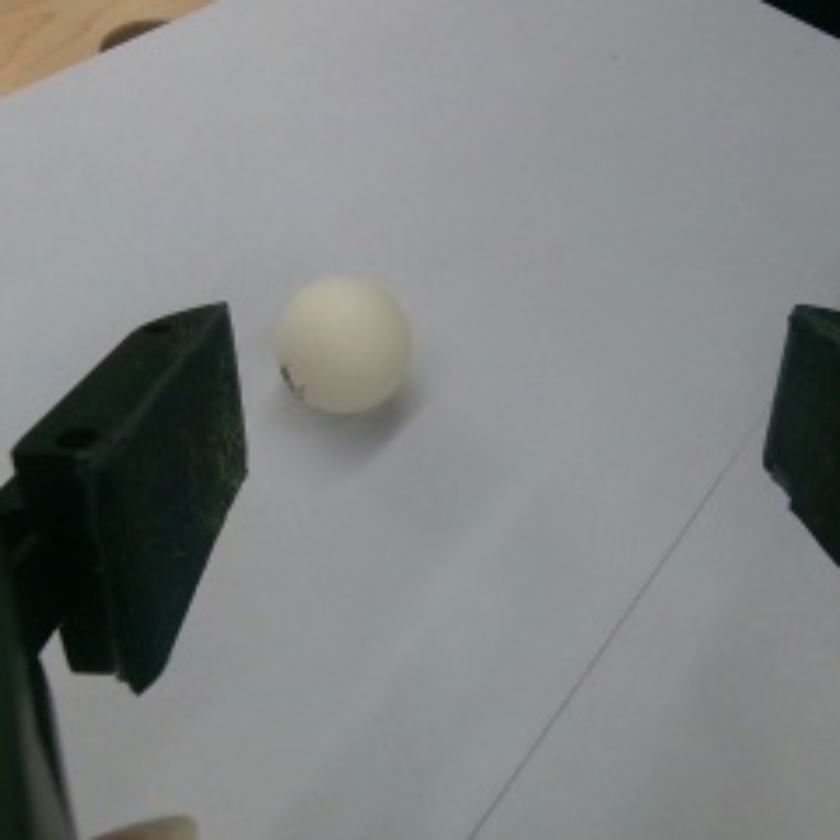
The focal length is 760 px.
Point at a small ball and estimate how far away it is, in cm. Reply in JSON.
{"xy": [341, 344], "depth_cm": 20.8}
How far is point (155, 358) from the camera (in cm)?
9.0
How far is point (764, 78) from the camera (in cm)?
37.4
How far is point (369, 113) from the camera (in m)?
0.32
